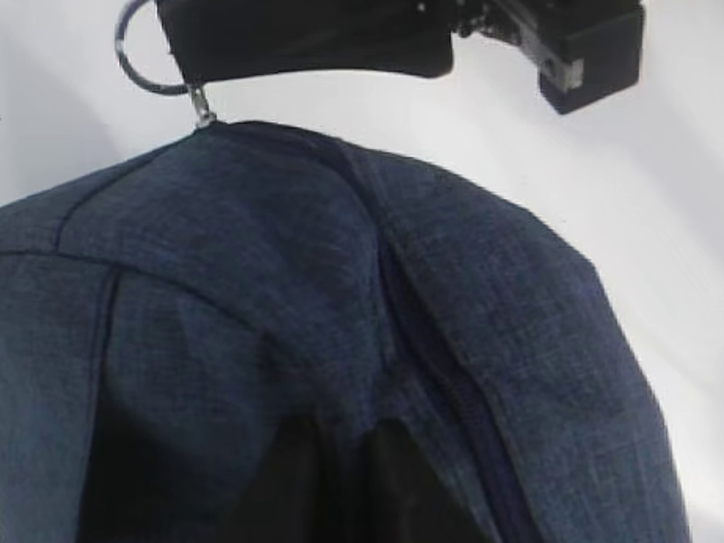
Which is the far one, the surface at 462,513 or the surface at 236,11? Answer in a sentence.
Between the surface at 236,11 and the surface at 462,513, the one that lies farther from the camera is the surface at 236,11.

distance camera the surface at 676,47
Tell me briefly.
The depth of the surface at 676,47 is 54.1 cm.

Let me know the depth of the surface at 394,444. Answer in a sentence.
The surface at 394,444 lies at roughly 10.6 cm from the camera.

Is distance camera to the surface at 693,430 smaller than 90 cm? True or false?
true

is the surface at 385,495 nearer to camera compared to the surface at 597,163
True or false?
true

